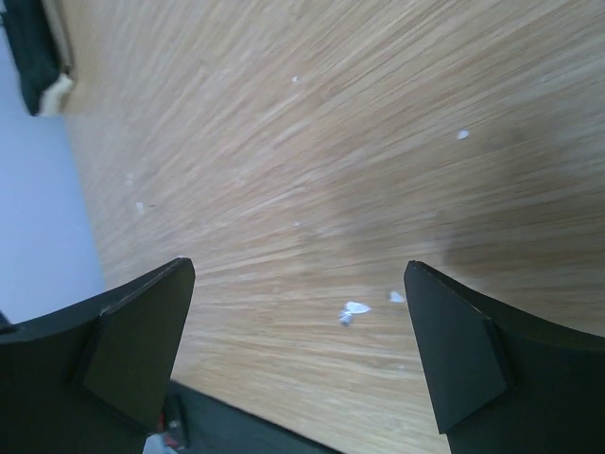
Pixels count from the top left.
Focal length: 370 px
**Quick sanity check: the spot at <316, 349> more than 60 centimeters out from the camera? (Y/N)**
N

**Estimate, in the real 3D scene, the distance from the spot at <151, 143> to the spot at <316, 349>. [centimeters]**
27.7 centimeters

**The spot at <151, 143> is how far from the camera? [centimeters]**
38.3 centimeters

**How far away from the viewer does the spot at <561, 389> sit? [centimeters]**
6.0 centimeters

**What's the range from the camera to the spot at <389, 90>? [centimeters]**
15.9 centimeters

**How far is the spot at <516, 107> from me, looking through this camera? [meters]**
0.123 meters

